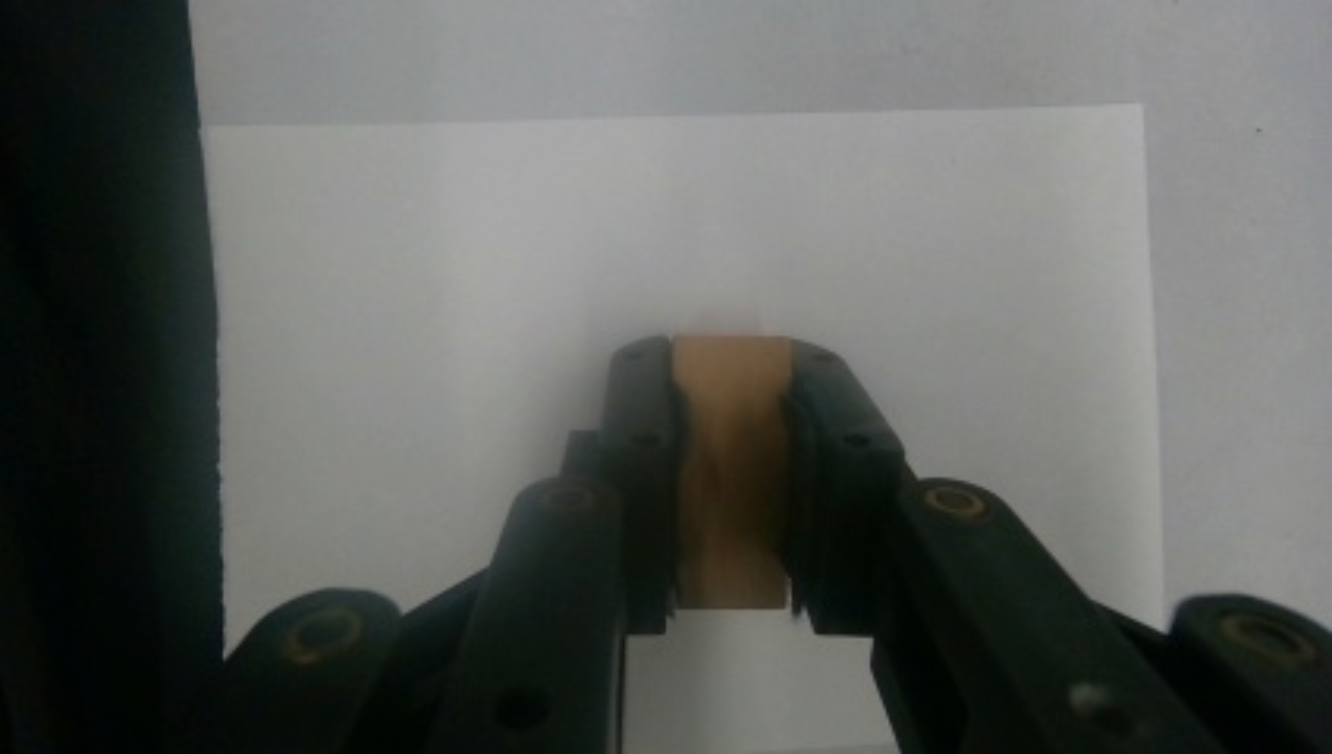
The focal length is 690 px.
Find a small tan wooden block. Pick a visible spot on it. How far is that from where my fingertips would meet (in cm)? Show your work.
Where the fingertips would meet: at (718, 416), depth ≈ 11.2 cm
Small tan wooden block: at (730, 472), depth ≈ 8.8 cm
Ahead = object depth - fingertip depth = 8.8 - 11.2 = -2.4 cm
Right of the fingertips ≈ 0.0 cm
Down from the fingertips ≈ 0.6 cm
Distance = √(ahead² + right² + down²) = √((-2.4)² + 0.0² + 0.6²) = 2.5 cm
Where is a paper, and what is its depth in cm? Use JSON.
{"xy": [947, 284], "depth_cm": 11.0}
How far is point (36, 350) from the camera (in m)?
0.105
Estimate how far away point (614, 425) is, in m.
0.078
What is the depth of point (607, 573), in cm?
6.3
